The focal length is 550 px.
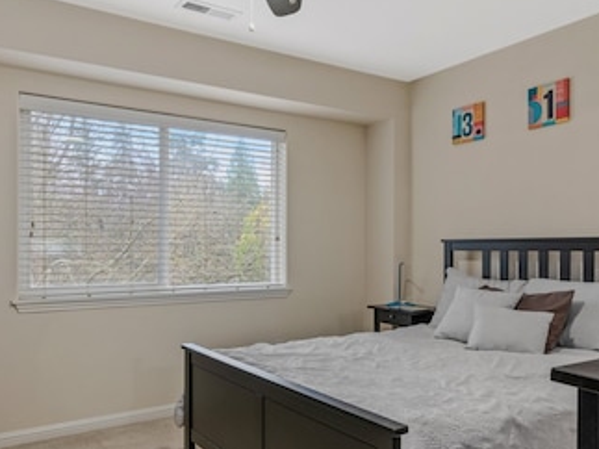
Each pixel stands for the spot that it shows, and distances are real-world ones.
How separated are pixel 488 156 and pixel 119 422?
10.8 ft

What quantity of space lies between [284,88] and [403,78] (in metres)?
1.21

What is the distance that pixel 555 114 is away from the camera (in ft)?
12.5

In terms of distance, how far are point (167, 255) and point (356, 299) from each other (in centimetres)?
184

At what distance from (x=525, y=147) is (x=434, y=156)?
2.70ft

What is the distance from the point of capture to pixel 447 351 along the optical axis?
10.0ft

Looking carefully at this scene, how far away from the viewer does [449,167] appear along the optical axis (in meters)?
4.53

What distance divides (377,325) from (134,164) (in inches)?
90.6

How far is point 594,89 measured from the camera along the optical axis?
3600mm

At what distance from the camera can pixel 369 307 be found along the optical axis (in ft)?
14.9

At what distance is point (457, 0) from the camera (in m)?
3.35

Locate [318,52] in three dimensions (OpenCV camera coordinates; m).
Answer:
(0.13, -1.24, 4.14)

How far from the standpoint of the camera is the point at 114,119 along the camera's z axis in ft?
12.4

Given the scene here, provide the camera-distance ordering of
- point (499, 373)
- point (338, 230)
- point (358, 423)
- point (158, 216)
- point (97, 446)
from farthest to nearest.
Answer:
point (338, 230), point (158, 216), point (97, 446), point (499, 373), point (358, 423)

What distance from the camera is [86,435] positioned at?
3.48 meters

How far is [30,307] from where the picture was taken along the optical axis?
3412 millimetres

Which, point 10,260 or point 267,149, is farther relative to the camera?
point 267,149

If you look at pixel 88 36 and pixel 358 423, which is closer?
pixel 358 423

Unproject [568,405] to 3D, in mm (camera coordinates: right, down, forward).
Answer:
(1048, 709, 2136)

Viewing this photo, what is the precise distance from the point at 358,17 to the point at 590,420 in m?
3.07

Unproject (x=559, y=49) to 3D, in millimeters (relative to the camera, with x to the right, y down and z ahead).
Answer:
(1713, -1148, 3793)

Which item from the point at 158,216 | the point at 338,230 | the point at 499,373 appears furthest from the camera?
the point at 338,230

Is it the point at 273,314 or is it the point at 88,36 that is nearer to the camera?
the point at 88,36
